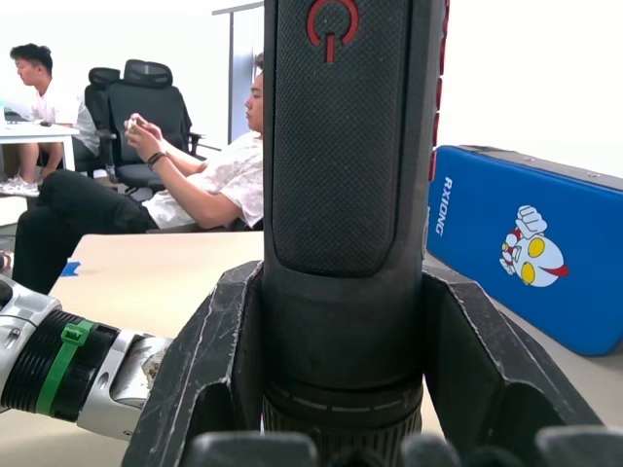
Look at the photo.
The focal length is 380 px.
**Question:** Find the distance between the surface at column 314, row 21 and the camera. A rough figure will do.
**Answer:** 6 centimeters

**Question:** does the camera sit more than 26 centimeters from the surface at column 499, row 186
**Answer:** Yes

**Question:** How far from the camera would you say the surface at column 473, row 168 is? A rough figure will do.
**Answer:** 58 centimeters

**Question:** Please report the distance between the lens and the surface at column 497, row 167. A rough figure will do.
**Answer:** 54 centimeters

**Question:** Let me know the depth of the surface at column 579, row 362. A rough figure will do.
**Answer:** 43 centimeters

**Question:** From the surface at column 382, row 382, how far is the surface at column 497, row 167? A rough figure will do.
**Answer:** 54 centimeters

